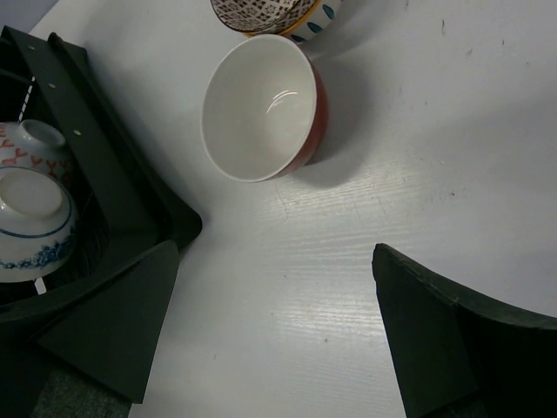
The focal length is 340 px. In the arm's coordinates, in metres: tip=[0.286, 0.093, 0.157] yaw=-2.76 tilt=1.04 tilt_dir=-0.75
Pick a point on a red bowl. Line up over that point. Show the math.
Red bowl: at (261, 109)
Where the gripper would land: (390, 234)
Gap right in the image ≈ -0.121 m
Gap up in the image ≈ 0.117 m
Image right, in the arm's axes = (cos(yaw), sin(yaw)) = (cos(-2.76), sin(-2.76)) = (-0.928, -0.372)
Image up, in the arm's axes = (-sin(yaw), cos(yaw)) = (0.372, -0.928)
Move = gap right × image right + gap up × image up = -0.121 × (-0.928, -0.372) + 0.117 × (0.372, -0.928) = (0.156, -0.064) m
Target = tip + move = (0.286, 0.093) + (0.156, -0.064) = (0.442, 0.029) m
Length of the move = √(0.156² + (-0.064)²) = 0.169 m
Already lined up (within 0.02 m)? 0.169 ≥ 0.02, so no
